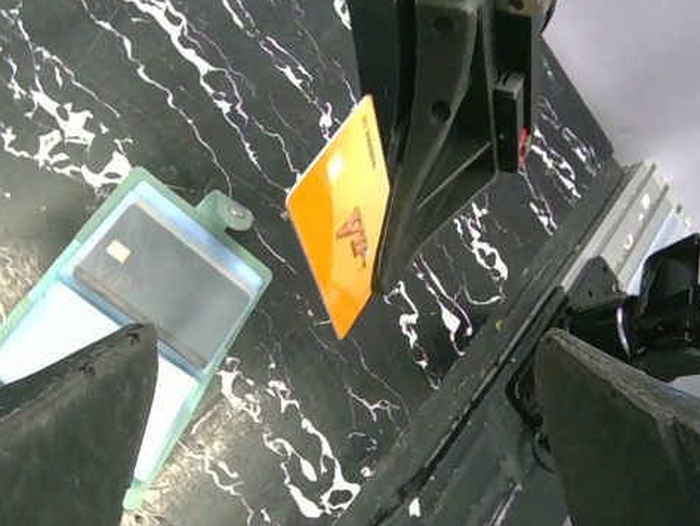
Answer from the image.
> From the camera's view, would pushing the black VIP card located at x=145, y=270 on its left side make it slide toward the yellow card located at x=336, y=197? Answer in JSON.
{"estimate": "yes"}
> Which direction, right or left, must x grow across the image so that the yellow card located at x=336, y=197 gets a smaller x than the black VIP card located at x=145, y=270? Answer in JSON.
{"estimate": "left"}
> With one ping from a sonar on the camera, would it pick up the echo off the yellow card located at x=336, y=197 after the one off the black VIP card located at x=145, y=270? Answer in JSON.
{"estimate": "no"}
